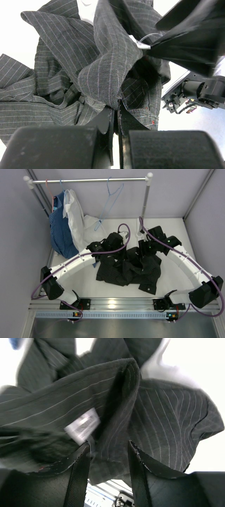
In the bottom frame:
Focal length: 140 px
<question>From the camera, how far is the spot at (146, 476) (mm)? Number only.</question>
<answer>75</answer>
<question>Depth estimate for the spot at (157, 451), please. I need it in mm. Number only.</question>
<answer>186</answer>
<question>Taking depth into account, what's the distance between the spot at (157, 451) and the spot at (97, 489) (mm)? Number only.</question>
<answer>298</answer>
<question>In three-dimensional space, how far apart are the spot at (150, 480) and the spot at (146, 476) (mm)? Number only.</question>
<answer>8</answer>
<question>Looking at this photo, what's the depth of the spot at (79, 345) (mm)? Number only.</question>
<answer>302</answer>
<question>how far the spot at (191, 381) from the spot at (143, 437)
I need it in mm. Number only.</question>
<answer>174</answer>
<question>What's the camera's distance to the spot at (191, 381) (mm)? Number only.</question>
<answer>268</answer>
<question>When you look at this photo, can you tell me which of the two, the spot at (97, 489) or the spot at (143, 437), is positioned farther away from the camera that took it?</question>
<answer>spot at (97, 489)</answer>
